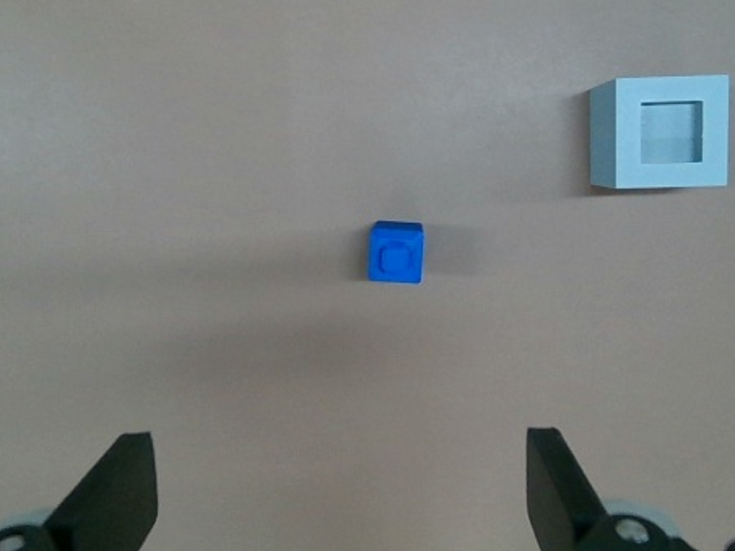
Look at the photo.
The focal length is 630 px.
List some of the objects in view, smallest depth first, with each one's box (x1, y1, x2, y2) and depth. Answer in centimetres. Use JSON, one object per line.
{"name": "light blue box", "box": [590, 75, 728, 189], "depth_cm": 52.0}
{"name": "blue cube", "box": [368, 221, 424, 284], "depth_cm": 52.7}

